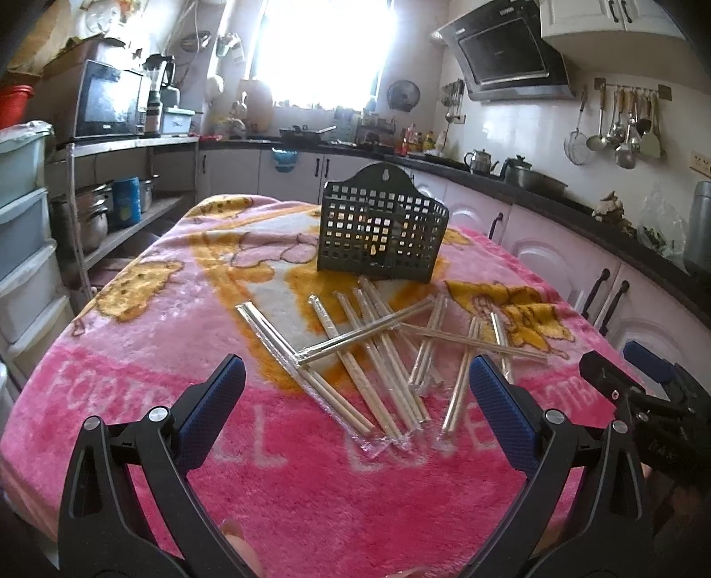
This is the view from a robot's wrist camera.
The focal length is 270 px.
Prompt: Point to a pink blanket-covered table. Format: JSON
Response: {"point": [133, 347]}

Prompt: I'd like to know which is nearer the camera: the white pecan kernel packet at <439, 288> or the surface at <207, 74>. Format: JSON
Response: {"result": null}

